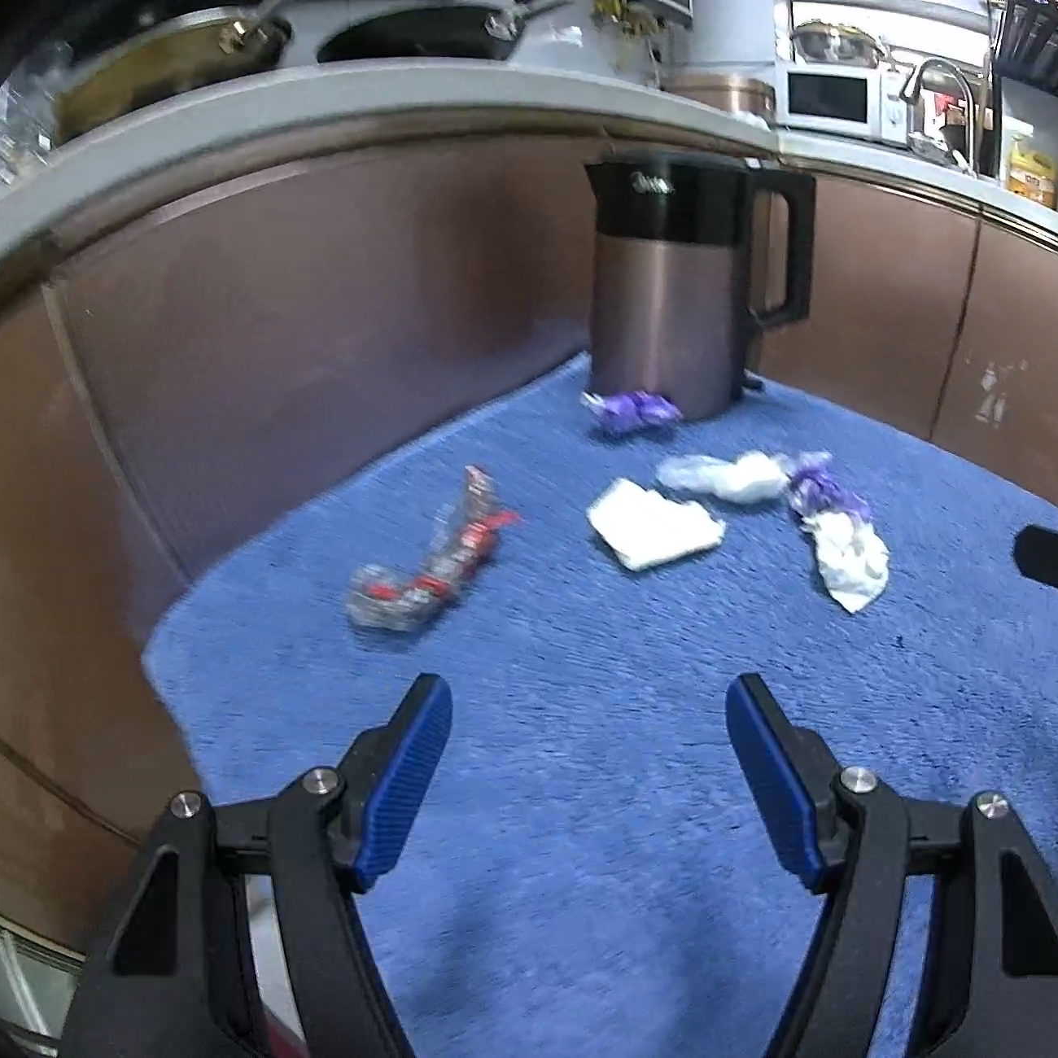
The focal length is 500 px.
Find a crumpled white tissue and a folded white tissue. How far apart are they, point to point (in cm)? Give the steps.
Crumpled white tissue: pixel (850, 554), depth ≈ 27.3 cm
Folded white tissue: pixel (654, 534), depth ≈ 30.1 cm
Gap in the image plane ≈ 11.8 cm
Depth gap = 30.1 - 27.3 = 2.8 cm
Total distance = √(gap in the image plane² + depth gap²) = √(11.8² + 2.8²) = 12.1 cm
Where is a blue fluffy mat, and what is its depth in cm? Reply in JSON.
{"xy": [597, 774], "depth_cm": 20.5}
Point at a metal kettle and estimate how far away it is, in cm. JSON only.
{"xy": [679, 286], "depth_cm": 35.9}
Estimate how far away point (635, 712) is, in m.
0.228
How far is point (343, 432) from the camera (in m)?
0.369
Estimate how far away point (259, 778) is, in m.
0.194
